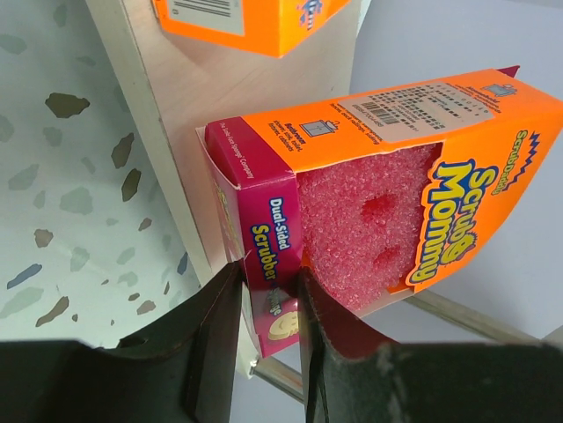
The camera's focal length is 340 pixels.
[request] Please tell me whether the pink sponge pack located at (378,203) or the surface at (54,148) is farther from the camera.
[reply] The surface at (54,148).
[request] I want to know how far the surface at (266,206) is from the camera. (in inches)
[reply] Approximately 4.0 in.
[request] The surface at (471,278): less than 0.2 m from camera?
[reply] No.
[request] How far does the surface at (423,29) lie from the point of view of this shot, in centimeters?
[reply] Approximately 45.2 cm.
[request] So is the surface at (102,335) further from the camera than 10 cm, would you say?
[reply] Yes.
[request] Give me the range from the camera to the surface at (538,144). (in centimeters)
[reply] Approximately 13.5 cm.
